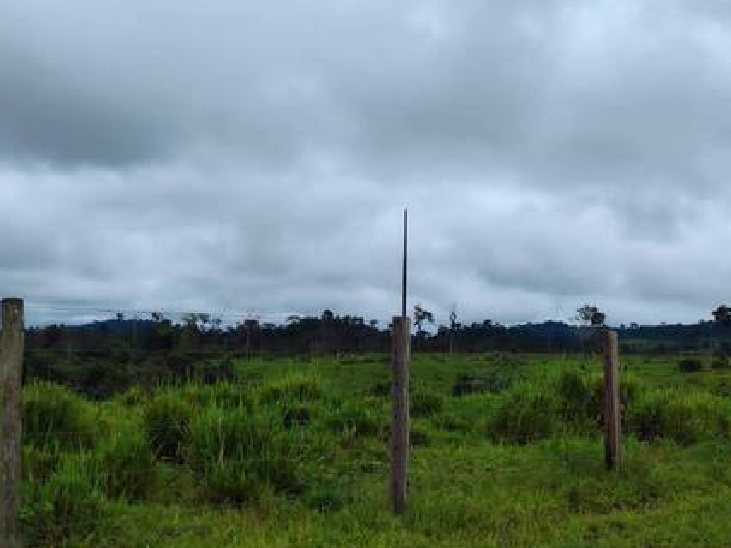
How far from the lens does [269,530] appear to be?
7878 mm

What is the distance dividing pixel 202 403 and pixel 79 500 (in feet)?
11.0

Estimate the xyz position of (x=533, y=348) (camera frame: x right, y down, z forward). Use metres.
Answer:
(9.34, 4.16, 48.25)

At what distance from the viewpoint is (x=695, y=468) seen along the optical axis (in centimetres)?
1193

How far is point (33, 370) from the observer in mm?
10913

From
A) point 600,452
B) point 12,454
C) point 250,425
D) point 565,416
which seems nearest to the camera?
point 12,454

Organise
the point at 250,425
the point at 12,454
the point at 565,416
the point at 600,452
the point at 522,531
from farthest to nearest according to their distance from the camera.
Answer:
the point at 565,416 → the point at 600,452 → the point at 250,425 → the point at 522,531 → the point at 12,454

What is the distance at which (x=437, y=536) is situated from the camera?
26.5 feet

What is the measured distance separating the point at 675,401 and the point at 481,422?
11.6 feet

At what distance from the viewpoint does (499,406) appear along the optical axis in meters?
15.2

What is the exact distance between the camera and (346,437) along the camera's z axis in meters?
12.5

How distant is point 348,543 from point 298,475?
2079 millimetres

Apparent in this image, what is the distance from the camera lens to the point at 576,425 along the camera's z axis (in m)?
14.4

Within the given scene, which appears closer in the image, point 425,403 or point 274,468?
point 274,468

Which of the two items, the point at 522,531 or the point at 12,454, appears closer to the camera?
the point at 12,454

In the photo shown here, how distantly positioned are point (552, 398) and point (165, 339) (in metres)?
6.93

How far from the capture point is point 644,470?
11.0 m

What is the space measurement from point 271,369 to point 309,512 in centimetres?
601

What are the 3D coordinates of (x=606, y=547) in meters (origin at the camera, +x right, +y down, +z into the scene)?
(2.05, 2.32, 7.42)

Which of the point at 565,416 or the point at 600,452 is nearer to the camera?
the point at 600,452

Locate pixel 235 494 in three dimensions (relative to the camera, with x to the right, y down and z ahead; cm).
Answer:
(-133, 225, 892)

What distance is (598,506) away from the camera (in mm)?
9587

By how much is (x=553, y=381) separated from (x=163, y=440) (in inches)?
316
